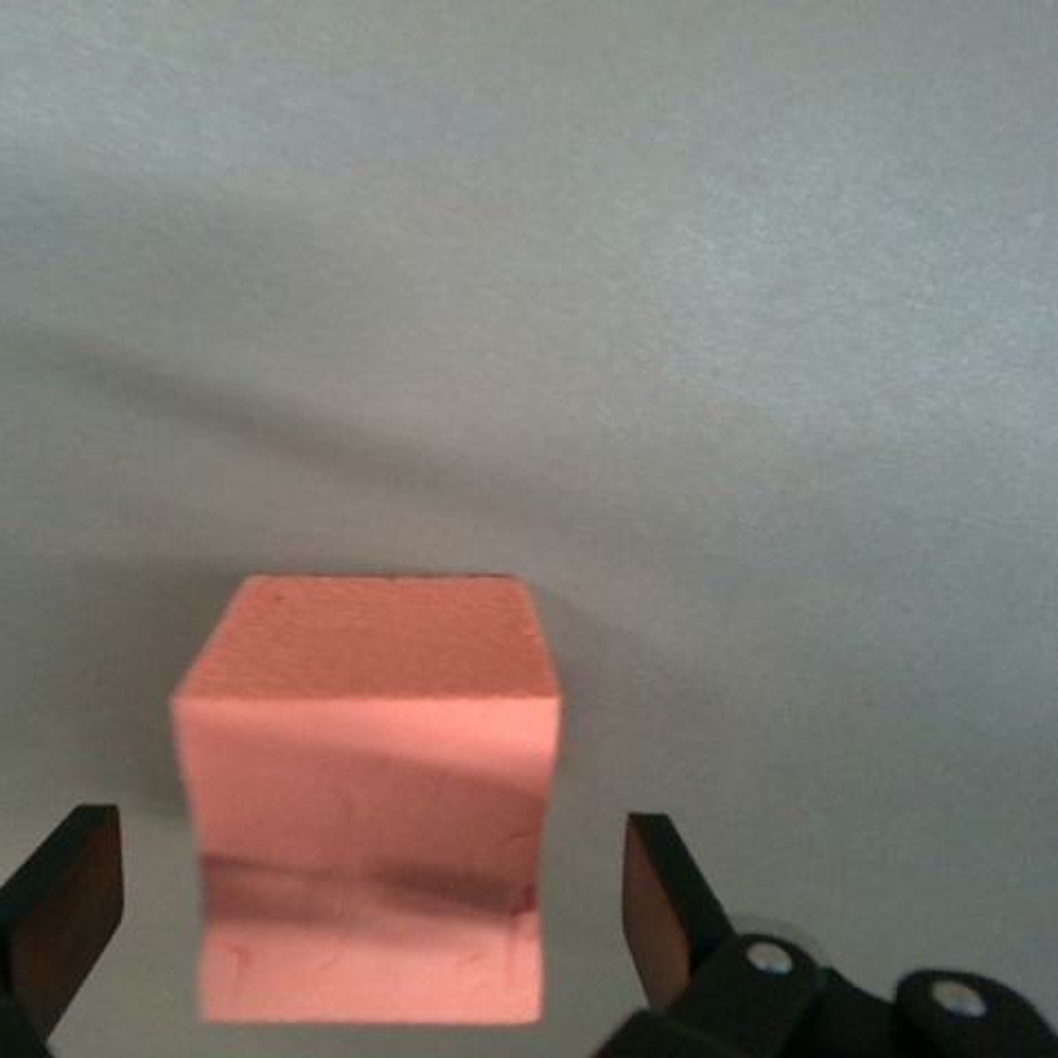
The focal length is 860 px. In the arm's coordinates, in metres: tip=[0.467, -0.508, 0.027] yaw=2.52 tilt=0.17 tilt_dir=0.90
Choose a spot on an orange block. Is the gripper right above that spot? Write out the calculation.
Orange block: at (364, 717)
Spot straight below the gripper: (374, 861)
Offset right in the image ≈ 0.003 m
Offset up in the image ≈ 0.048 m
Image right, in the arm's axes = (cos(yaw), sin(yaw)) = (cos(2.52), sin(2.52)) = (-0.813, 0.582)
Image up, in the arm's axes = (-sin(yaw), cos(yaw)) = (-0.582, -0.813)
Move = offset right · image right + offset up · image up = 0.003 · (-0.813, 0.582) + 0.048 · (-0.582, -0.813) = (-0.030, -0.037) m
New position = tip + move = (0.467, -0.508) + (-0.030, -0.037) = (0.437, -0.545) m
Length of the move = √((-0.030)² + (-0.037)²) = 0.048 m
Lined up (within 0.02 m)? 0.048 ≥ 0.02, so no
